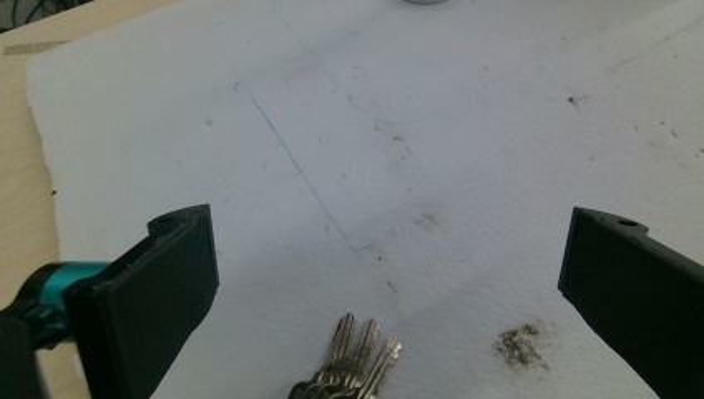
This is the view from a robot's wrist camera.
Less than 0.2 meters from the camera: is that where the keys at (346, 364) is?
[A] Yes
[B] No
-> [A] Yes
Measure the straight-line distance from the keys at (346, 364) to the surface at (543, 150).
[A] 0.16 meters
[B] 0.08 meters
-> [A] 0.16 meters
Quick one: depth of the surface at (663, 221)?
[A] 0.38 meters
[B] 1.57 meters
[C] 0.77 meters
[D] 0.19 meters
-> [D] 0.19 meters
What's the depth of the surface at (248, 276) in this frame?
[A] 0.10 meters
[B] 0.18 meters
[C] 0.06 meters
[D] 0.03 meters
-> [B] 0.18 meters
